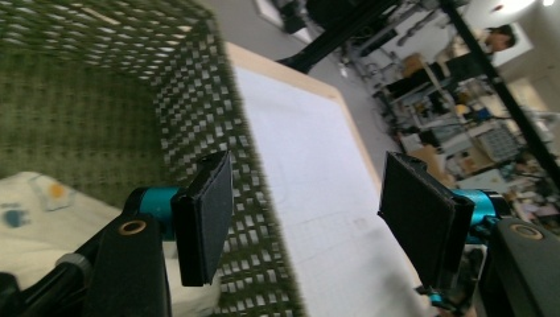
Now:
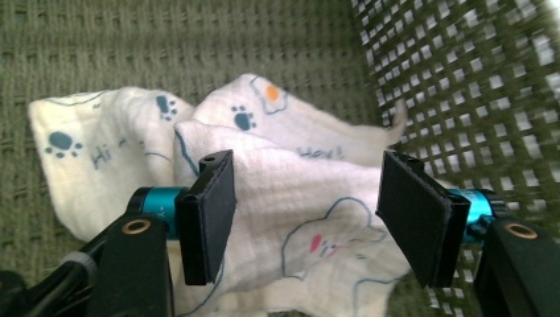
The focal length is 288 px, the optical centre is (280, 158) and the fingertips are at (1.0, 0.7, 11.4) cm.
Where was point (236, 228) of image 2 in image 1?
out of view
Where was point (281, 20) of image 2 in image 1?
[82, 121]
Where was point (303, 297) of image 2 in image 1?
out of view
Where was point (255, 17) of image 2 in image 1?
[51, 116]
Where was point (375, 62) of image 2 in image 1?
[172, 164]
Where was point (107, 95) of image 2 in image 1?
out of view
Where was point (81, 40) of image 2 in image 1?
out of view
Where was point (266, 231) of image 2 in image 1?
out of view
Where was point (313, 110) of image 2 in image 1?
[104, 206]
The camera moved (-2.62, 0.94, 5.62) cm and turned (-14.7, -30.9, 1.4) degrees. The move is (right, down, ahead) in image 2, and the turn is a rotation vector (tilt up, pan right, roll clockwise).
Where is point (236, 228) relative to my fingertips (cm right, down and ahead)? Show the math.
In image 1: out of view, so can't triangulate
Depth ≈ 12.7 cm
Right of the camera = (x − centre x) × depth / focal length = (236 − 280) × 12.7 / 288 = -1.9 cm
Down from the camera = (y − centre y) × depth / focal length = (228 − 158) × 12.7 / 288 = 3.1 cm
From the fingertips = (right, down, depth) − fingertips = (-1.9, 3.1, 12.7) − (1.0, 0.7, 11.4) = (-2.9, 2.4, 1.3) cm
Would the fingertips close on that exact spot? no
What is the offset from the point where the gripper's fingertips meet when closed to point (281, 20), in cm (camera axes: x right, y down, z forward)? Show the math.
In image 1: (82, 121)
Lens distortion: small
Corrected for the turn = (82, 121) rotated by (14.7, 30.9, -1.4) degrees = (256, 57)
Disparity in y = 57 − 20 = 37 px
Pixels from centre = 57 − 158 = -101 px
Depth = (focal length × move down − pixels from centre × move ahead) / disparity = (288 × 0.94 − (-101) × 5.62) / 37 = (270.72 − (-567.62)) / 37 = 838.34 / 37 = 22.7 cm
Right of the camera = (x − centre x) × depth / focal length = (281 − 280) × 22.7 / 288 = 0.1 cm
Down from the camera = (y − centre y) × depth / focal length = (20 − 158) × 22.7 / 288 = -10.9 cm
From the fingertips = (right, down, depth) − fingertips = (0.1, -10.9, 22.7) − (1.0, 0.7, 11.4) = (-0.9, -11.6, 11.3) cm
Would the fingertips close on that exact spot? no
